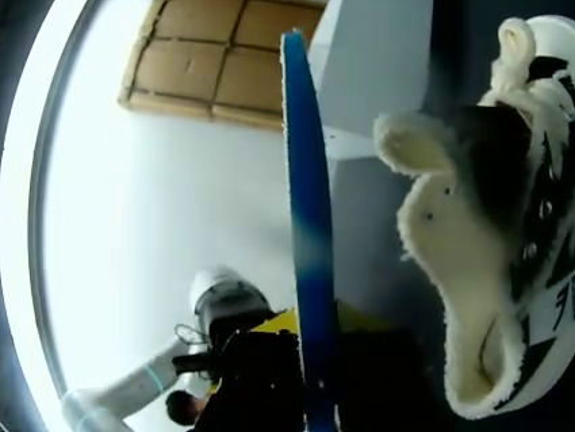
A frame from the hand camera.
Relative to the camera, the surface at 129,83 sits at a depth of 1.306 m.
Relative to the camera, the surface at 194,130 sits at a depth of 1.498 m.
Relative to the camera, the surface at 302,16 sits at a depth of 1.310 m.
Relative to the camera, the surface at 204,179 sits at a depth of 1.539 m.
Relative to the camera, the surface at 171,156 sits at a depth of 1.509 m.
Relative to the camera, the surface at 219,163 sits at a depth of 1.532 m.
